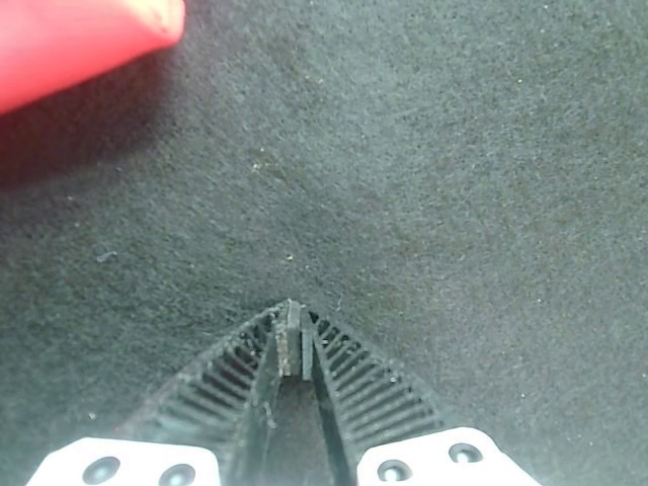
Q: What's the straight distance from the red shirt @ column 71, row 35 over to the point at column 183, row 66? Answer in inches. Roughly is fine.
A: 1
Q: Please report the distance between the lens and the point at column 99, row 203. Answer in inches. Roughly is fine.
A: 5
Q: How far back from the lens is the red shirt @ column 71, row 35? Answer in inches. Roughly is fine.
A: 4
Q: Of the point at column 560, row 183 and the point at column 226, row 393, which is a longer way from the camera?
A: point at column 560, row 183
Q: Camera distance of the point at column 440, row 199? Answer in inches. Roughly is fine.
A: 5
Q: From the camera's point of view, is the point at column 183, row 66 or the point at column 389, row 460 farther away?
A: point at column 183, row 66
